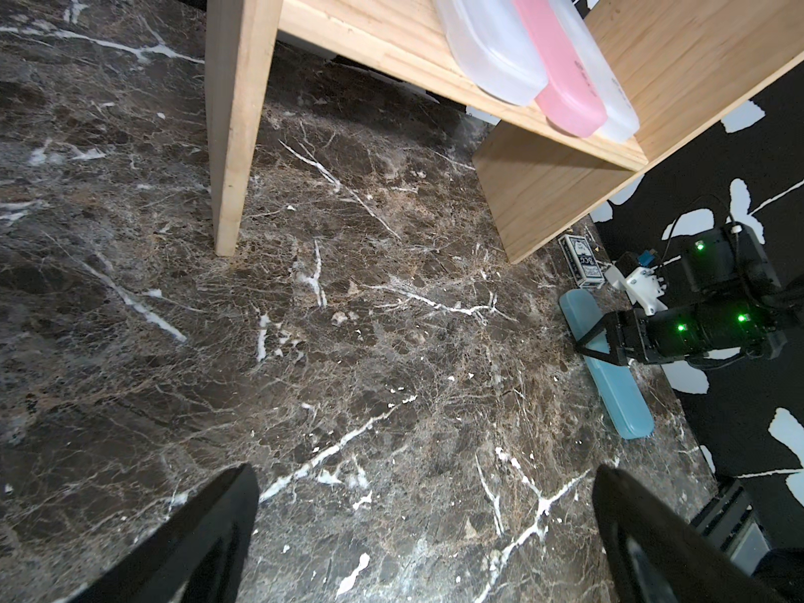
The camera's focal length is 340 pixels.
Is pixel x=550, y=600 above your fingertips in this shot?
No.
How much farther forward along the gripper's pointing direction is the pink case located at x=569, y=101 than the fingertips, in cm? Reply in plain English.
The along-axis distance from the fingertips to the pink case located at x=569, y=101 works out to 21.8 centimeters.
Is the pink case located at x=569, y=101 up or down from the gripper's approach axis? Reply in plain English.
In the gripper's own frame, pointing straight at the pink case located at x=569, y=101 requires the gripper to move up.
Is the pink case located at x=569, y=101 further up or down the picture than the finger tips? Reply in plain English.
In the picture, the pink case located at x=569, y=101 appears further up.
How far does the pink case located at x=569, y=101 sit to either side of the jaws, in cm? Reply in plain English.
Compared with the fingertips, the pink case located at x=569, y=101 sits off to the side by 10.1 centimeters to the right.
